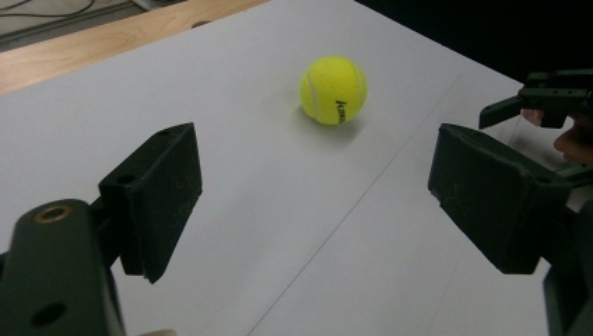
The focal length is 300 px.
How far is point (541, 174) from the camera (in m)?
0.069
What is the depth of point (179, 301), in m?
0.190
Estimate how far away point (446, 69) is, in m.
0.439
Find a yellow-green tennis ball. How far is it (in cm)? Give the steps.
Pixel: (332, 90)
Edge pixels: (332, 56), (332, 123)
Size in pixels = 123 - 56 = 67 px
Actual size ≈ 6.2 cm
Depth = focal length * actual size / size in pixels = 300 * 6.2 / 67 = 27.8 cm
